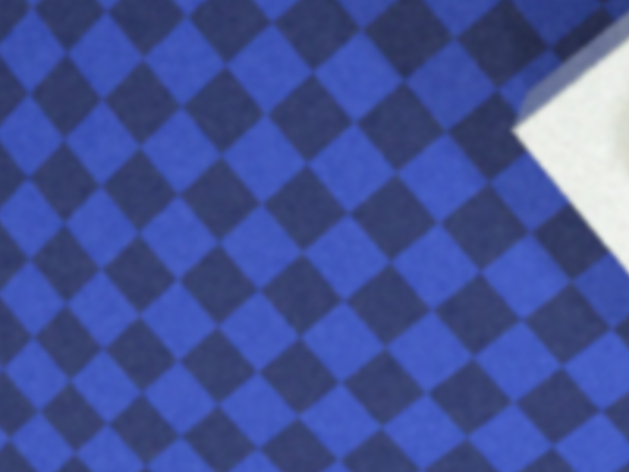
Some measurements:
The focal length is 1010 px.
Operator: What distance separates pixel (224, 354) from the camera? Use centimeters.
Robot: 38 centimeters
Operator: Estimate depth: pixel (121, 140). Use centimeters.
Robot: 37 centimeters
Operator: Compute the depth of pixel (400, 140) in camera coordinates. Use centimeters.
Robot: 35 centimeters
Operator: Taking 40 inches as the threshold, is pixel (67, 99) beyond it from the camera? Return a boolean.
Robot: false
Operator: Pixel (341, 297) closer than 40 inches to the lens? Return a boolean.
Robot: true
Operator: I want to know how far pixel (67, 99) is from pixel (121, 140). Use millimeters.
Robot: 27 millimeters
